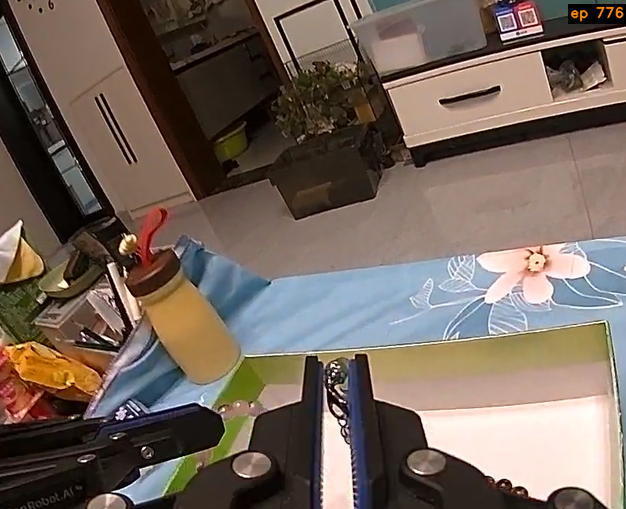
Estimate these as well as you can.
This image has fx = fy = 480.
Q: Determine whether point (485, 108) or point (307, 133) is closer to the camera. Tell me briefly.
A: Point (485, 108) is closer to the camera.
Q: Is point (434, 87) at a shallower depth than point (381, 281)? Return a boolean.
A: false
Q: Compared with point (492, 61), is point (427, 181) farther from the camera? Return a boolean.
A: true
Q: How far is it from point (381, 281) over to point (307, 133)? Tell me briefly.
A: My estimate is 1.61m.
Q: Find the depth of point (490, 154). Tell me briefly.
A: Estimated at 1.70m.
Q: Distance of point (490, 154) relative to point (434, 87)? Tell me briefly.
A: Around 0.33m.
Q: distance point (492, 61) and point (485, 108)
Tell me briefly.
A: It's about 0.18m.
